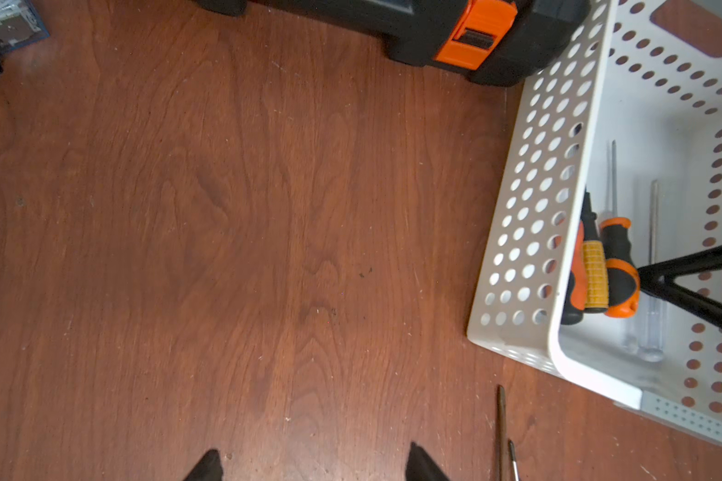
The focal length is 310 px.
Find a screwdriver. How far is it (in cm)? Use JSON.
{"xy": [613, 230], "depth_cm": 26.4}
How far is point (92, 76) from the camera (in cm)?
22.0
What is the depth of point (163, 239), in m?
0.216
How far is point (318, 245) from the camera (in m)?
0.235
